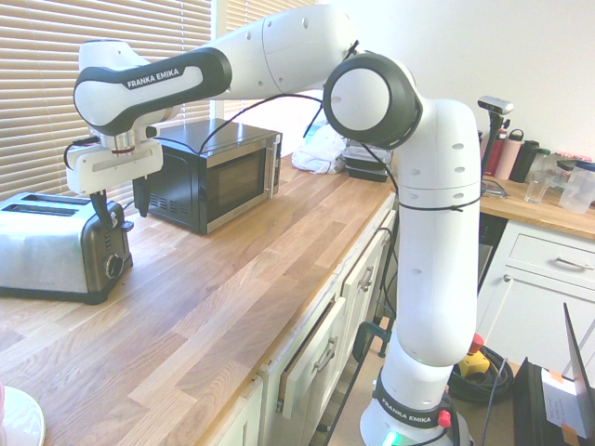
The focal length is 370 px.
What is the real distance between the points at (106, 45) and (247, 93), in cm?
27.8
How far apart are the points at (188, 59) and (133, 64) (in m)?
0.186
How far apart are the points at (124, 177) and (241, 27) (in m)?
0.393
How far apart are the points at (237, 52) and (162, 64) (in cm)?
10.4
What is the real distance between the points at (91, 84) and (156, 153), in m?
0.270
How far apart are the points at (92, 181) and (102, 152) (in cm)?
5.6
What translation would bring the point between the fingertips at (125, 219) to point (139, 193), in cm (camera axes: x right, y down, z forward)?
2.9, -5.7, 0.8
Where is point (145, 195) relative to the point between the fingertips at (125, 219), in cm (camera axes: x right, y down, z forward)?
3.7, -5.3, 1.6
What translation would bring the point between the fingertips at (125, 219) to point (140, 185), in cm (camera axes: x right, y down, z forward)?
3.6, -7.4, -0.4
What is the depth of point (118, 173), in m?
0.722
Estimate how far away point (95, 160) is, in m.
0.670
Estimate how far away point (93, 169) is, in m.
0.672
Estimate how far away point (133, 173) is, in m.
0.755
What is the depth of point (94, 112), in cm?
54.2
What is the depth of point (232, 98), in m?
0.539
